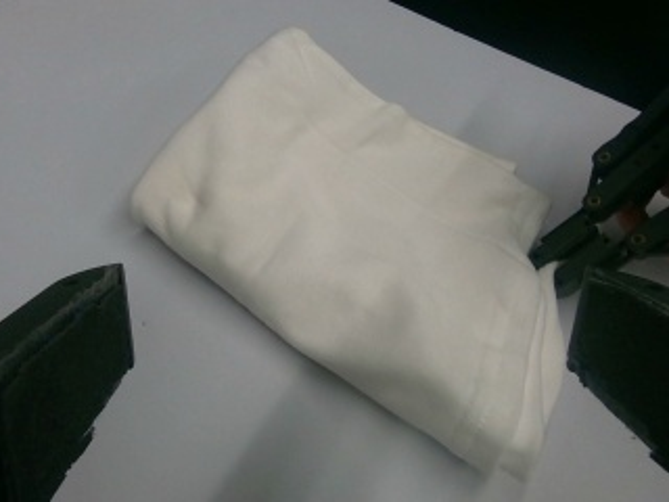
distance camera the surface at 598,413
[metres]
0.202 m.

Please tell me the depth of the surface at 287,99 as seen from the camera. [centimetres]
21.8 cm.

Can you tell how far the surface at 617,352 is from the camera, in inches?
3.1 in.

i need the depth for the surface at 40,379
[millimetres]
60 mm.

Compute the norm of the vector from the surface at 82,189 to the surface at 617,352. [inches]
8.6 in.

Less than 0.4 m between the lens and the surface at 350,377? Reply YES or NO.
YES.

